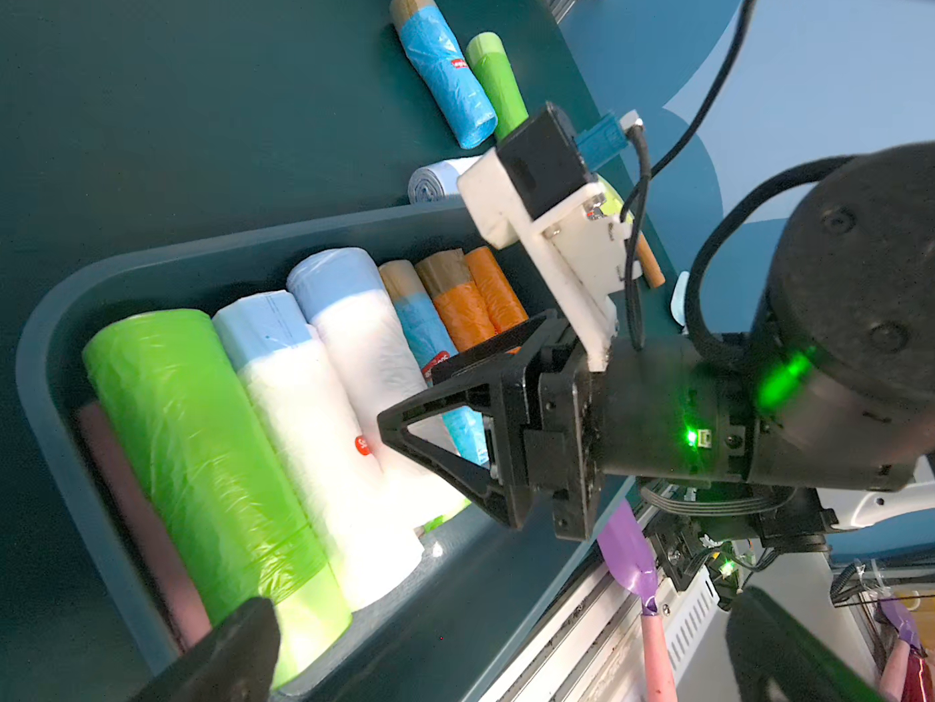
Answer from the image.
In the image from the wrist camera, what shift lines the gripper up on the dark teal storage box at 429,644? Answer in a sentence.
Answer: The lateral and vertical move bringing the gripper in line with the dark teal storage box is 1.6 in to the left and 6.9 in down.
What is the separation between the fingertips and the white roll at 278,355? Answer in a sentence.
Answer: The white roll at 278,355 lies roughly 6.2 in from the fingertips.
Along the line the hand is pointing, how far ahead of the fingertips does the dark teal storage box lie? Answer in a sentence.
Answer: To be level with the dark teal storage box, the gripper must still advance 3.9 in.
Looking down the gripper's axis, how far ahead of the tips is the green roll at 167,386? Answer in a sentence.
Answer: The green roll at 167,386 lies ahead of the gripper tips, along the gripper axis, by 3.3 in.
